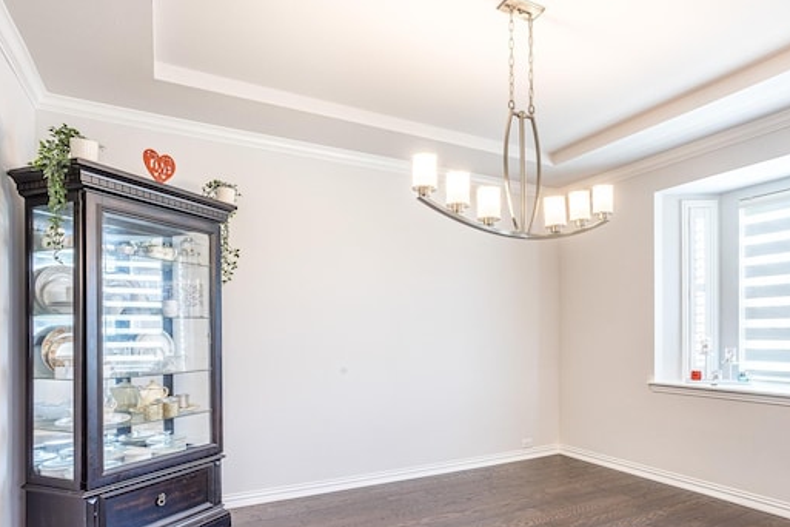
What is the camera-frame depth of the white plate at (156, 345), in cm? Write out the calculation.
Edges: (132, 346), (175, 346)
Actual span across the line of sight: about 25.7 cm
Span in the image = 175 - 132 = 43 px
Focal length: about 540 px
Distance from the camera = focal length * actual span / span in the image = 540 * 25.7 / 43 = 322.7 cm
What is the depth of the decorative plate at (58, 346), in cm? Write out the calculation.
Edges: (56, 327), (56, 369)
Actual span across the line of sight: about 21.7 cm
Span in the image = 369 - 327 = 42 px
Distance from the camera = focal length * actual span / span in the image = 540 * 21.7 / 42 = 279.0 cm
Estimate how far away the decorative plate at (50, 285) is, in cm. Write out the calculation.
Edges: (52, 265), (52, 313)
Actual span across the line of sight: about 24.9 cm
Span in the image = 313 - 265 = 48 px
Distance from the camera = focal length * actual span / span in the image = 540 * 24.9 / 48 = 280.1 cm
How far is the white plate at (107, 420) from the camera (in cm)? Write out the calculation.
Edges: (57, 426), (132, 418)
Actual span across the line of sight: about 39.8 cm
Span in the image = sqrt((132 - 57)^2 + (426 - 418)^2) = 75 px
Distance from the camera = focal length * actual span / span in the image = 540 * 39.8 / 75 = 286.6 cm
